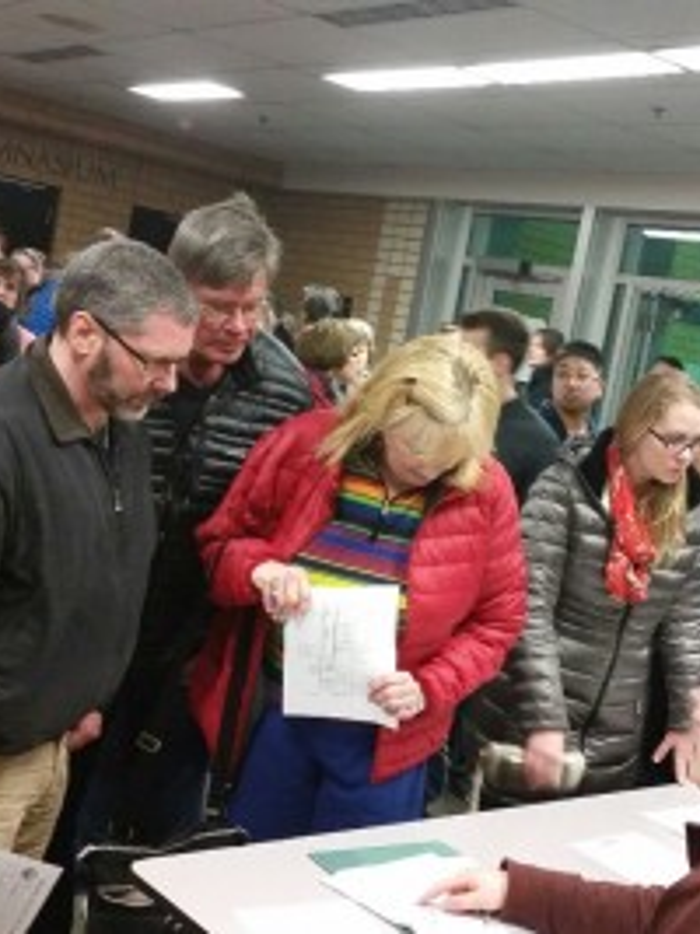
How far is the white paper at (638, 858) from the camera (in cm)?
208.0
